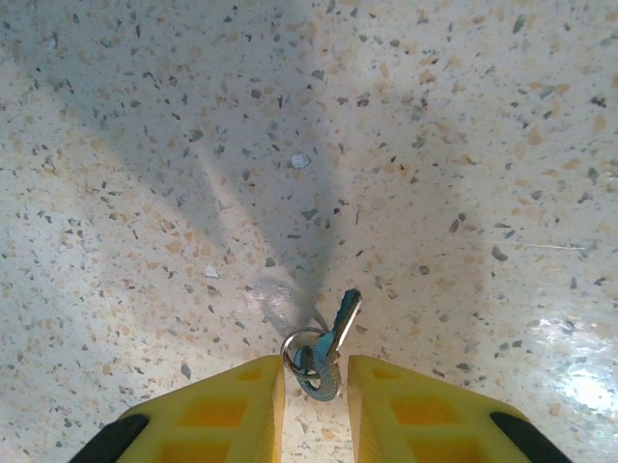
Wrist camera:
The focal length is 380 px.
pixel column 575, row 153 z-depth: 8 cm.
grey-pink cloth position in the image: Not found.
closer one (pixel column 575, row 189, the key): Pixel column 575, row 189.
